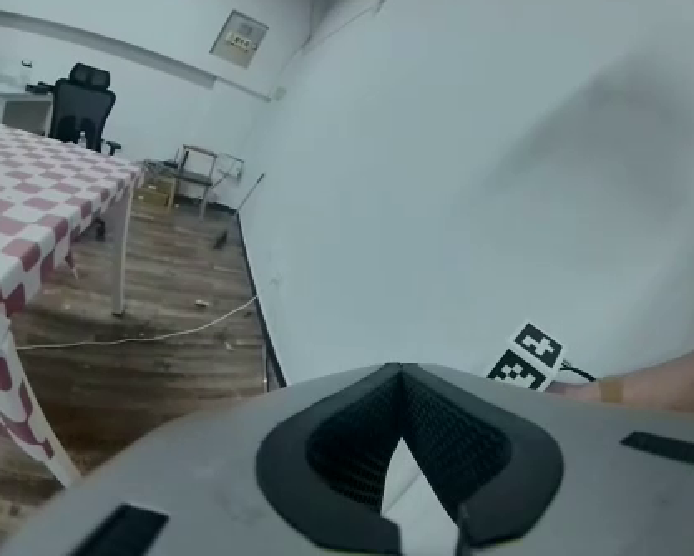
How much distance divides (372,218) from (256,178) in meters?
1.891

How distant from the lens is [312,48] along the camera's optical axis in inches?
74.08

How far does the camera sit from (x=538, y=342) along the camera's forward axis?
237 mm

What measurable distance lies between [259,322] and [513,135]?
1.577 meters

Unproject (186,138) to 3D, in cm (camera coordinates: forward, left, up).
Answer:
(234.0, 181.5, 144.1)

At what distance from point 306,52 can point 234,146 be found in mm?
1316

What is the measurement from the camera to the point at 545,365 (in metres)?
0.211

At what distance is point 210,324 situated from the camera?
1388 mm

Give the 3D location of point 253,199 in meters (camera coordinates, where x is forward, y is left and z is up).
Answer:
(2.234, 0.882, 0.697)

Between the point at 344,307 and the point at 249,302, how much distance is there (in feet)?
3.410

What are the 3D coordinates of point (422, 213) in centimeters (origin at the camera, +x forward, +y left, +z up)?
(63.6, -20.1, 17.4)

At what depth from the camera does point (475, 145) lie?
0.506 meters

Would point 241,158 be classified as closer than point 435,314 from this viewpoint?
No

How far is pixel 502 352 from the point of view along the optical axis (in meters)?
0.244

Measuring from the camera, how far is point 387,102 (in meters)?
0.819

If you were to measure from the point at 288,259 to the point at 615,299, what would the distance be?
131.1 cm

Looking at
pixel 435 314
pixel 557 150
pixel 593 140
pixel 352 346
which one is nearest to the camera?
pixel 593 140

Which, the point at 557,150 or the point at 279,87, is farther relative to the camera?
the point at 279,87

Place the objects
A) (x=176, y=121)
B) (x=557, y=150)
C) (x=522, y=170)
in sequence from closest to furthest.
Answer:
(x=557, y=150), (x=522, y=170), (x=176, y=121)

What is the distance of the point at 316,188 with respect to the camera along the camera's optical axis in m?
1.194

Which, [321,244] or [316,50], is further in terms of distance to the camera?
[316,50]

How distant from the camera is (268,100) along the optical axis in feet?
8.070

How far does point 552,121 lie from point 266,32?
3.183 meters
